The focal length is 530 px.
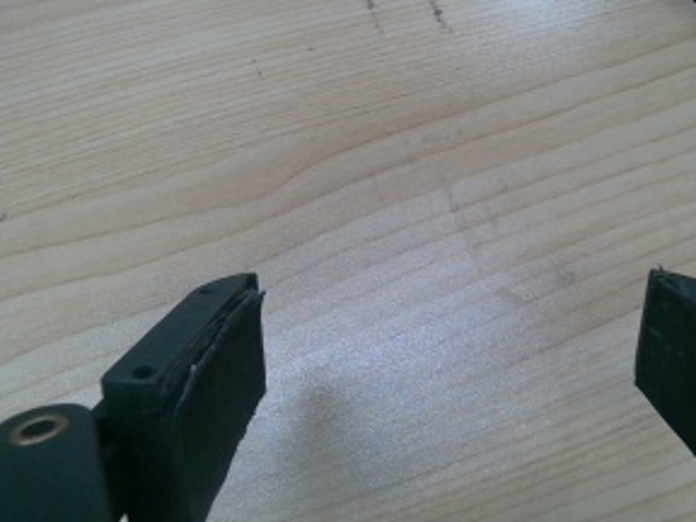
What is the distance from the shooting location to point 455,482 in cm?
12.0

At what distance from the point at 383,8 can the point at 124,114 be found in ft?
0.303

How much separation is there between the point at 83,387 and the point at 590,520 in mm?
128

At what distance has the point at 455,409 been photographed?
127mm

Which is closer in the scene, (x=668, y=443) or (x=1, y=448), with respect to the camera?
(x=1, y=448)

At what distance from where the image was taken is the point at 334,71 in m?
0.173

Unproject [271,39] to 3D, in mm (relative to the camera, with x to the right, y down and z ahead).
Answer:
(-25, -74, 181)

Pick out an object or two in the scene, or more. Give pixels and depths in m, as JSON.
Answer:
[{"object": "bare wooden table", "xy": [392, 165], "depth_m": 0.156}]

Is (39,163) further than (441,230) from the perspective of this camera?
Yes

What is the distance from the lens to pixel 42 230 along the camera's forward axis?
0.523ft

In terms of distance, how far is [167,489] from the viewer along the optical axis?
0.067 m

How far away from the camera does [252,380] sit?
9.0 centimetres

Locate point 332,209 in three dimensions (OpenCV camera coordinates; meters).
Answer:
(-0.004, -0.015, 0.153)

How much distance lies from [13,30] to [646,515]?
24.2 centimetres

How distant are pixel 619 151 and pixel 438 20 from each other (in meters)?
0.075

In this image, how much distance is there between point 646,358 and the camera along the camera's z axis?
0.092 meters

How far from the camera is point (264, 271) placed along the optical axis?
14.7 cm
